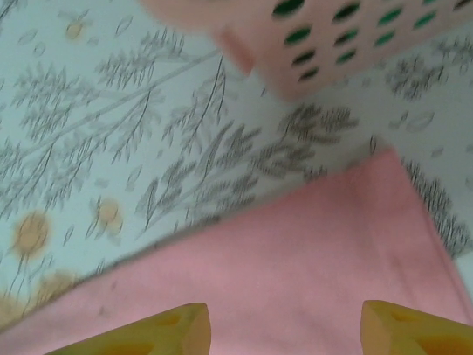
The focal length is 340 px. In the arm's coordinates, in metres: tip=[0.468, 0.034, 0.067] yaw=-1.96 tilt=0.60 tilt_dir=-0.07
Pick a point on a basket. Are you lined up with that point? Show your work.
Basket: pixel (307, 32)
Spot straight below the gripper: (310, 288)
Gap right in the picture ≈ 0.010 m
Gap up in the picture ≈ 0.078 m
Picture right, in the arm's axes = (cos(yaw), sin(yaw)) = (cos(-1.96), sin(-1.96)) = (-0.379, -0.925)
Picture up, in the arm's axes = (-sin(yaw), cos(yaw)) = (0.925, -0.379)
Move = gap right * picture right + gap up * picture up = 0.010 * (-0.379, -0.925) + 0.078 * (0.925, -0.379) = (0.068, -0.039) m
Goal = tip + move = (0.468, 0.034) + (0.068, -0.039) = (0.536, -0.005) m
Distance to move = sqrt(0.068^2 + (-0.039)^2) = 0.078 m
Lined up (within 0.02 m)? 0.078 >= 0.02, so no
